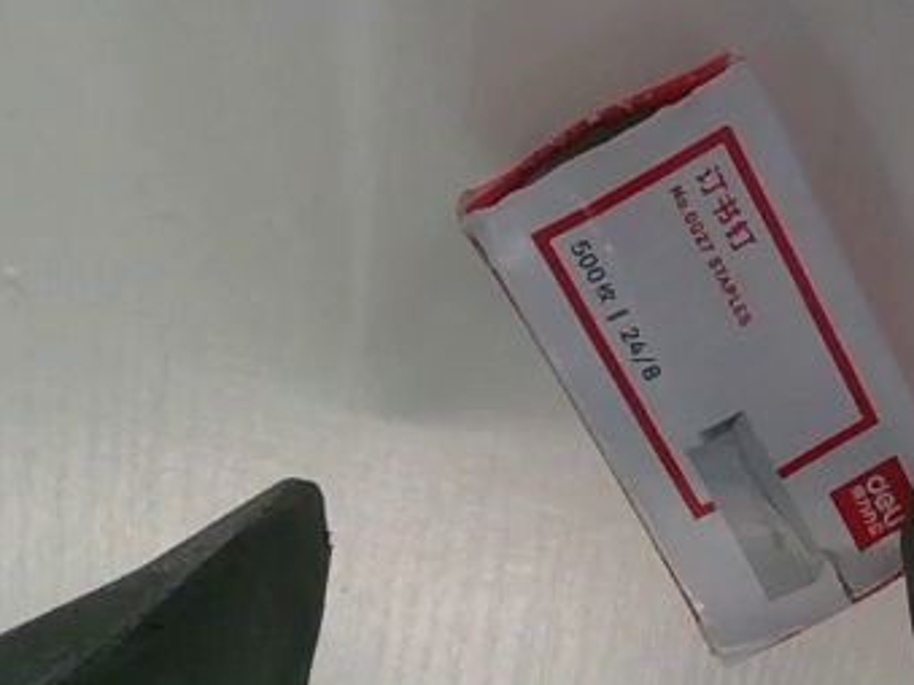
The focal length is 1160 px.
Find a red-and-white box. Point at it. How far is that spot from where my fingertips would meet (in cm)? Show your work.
Where the fingertips would meet: at (613, 501), depth ≈ 14.9 cm
Red-and-white box: at (702, 381), depth ≈ 14.0 cm
Forward = object depth − fingertip depth = 14.0 − 14.9 = -0.9 cm
Right of the fingertips ≈ 1.1 cm
Down from the fingertips ≈ -1.5 cm
Straight-line distance = √(forward² + right² + down²) = √((-0.9)² + 1.1² + (-1.5)²) = 2.1 cm
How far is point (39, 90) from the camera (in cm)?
15.2
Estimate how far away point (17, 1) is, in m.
0.15
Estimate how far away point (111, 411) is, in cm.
16.7
